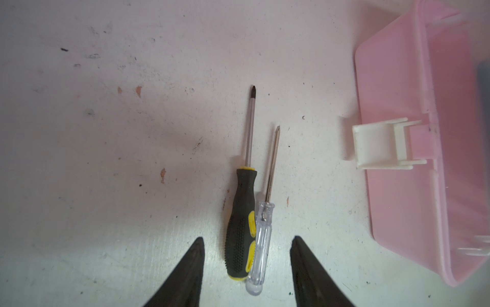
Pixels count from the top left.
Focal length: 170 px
**How far do the fingertips need to slide left or right to match up with the black-and-yellow handle seen at (240, 226)? I need it in m.**
0.004 metres left.

**After going 0.016 metres forward, am I still short of the black-and-yellow handle seen at (240, 226)?
Options: No | Yes**
Yes

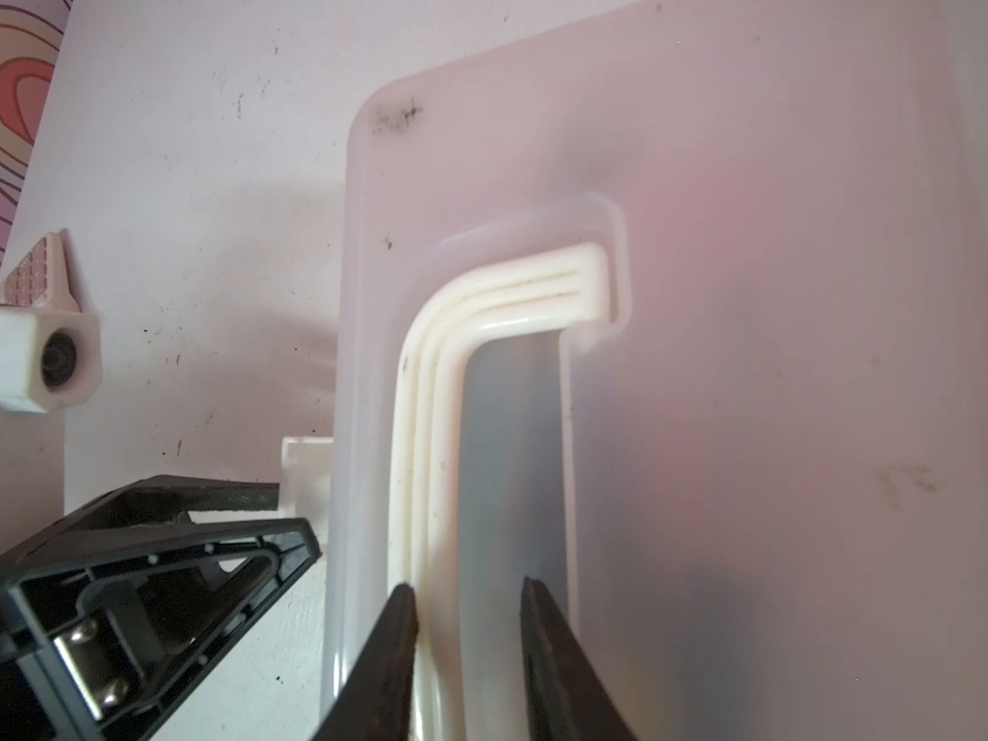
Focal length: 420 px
**How far do the fingertips need to slide left or right to match up with the white handle seen at (535, 283)? I need it in m.**
0.018 metres right.

**After going 0.014 metres forward, am I still short of the white handle seen at (535, 283)?
Options: Yes | No**
Yes

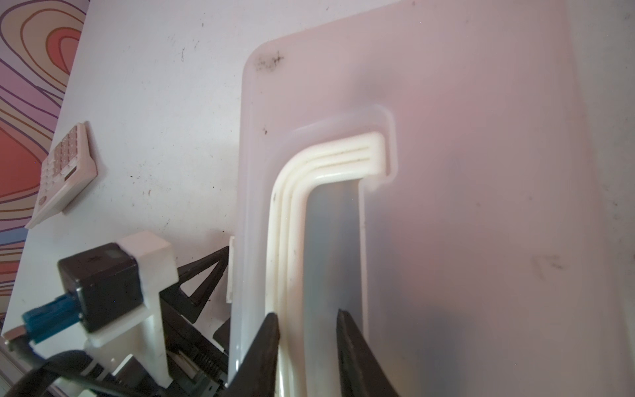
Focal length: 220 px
**How far do the fingertips need to slide left or right to match up with the white handle seen at (292, 206)? I need it in m.**
0.005 metres left.

**After going 0.014 metres forward, am I still short of the white handle seen at (292, 206)?
Options: Yes | No**
Yes

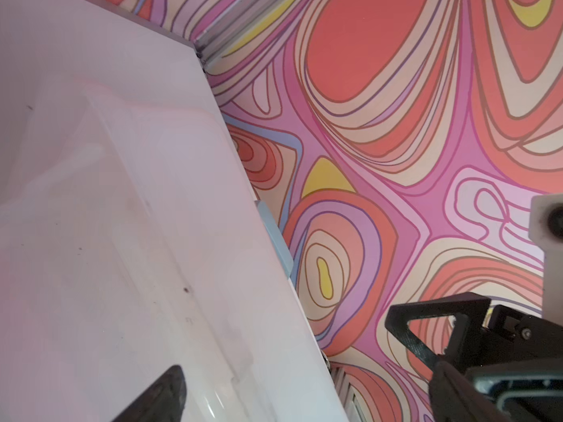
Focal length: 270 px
**How far do the fingertips need to slide left or right to match up with the lid seen at (107, 284)?
Options: 0.195 metres right | 0.195 metres left**
0.195 metres left

**After going 0.1 metres forward, am I still short of the lid seen at (107, 284)?
Options: Yes | No**
Yes

